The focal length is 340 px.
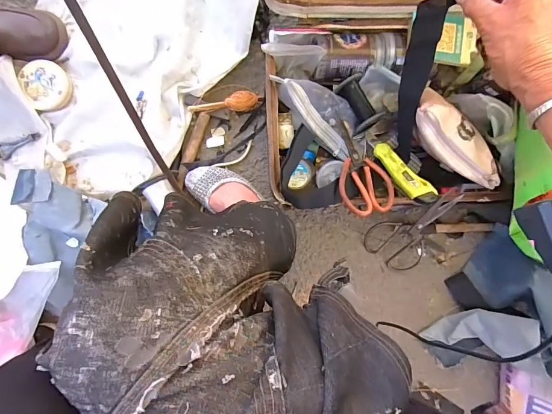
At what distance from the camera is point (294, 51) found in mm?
629

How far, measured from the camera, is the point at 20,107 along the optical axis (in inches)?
27.76

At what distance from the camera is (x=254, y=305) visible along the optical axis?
0.373 metres

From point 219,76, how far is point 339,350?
0.583 m

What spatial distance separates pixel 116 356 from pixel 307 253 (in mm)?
502

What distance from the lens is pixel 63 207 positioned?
2.073ft

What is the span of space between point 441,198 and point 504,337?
28.0 cm

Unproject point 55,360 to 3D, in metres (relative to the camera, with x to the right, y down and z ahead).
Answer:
(-0.150, 0.104, 0.231)

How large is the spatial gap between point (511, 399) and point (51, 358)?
2.530 feet

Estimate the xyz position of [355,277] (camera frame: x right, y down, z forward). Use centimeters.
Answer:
(16.5, 14.5, 70.5)

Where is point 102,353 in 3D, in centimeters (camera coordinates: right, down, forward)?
(-11.4, 9.7, 22.5)

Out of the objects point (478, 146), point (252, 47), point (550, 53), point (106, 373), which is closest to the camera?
point (106, 373)

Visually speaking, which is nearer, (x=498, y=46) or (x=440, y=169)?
(x=498, y=46)

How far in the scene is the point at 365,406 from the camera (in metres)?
0.265

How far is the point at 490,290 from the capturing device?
670mm

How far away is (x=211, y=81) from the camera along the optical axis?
0.697 metres

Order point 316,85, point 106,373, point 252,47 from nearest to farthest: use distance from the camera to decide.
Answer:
point 106,373
point 316,85
point 252,47

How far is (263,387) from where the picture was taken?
244 millimetres

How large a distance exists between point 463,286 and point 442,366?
0.168 metres

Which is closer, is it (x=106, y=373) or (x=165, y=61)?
(x=106, y=373)

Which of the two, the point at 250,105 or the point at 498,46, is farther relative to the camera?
the point at 250,105

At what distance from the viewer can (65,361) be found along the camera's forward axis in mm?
229

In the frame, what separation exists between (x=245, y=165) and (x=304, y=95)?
186 mm
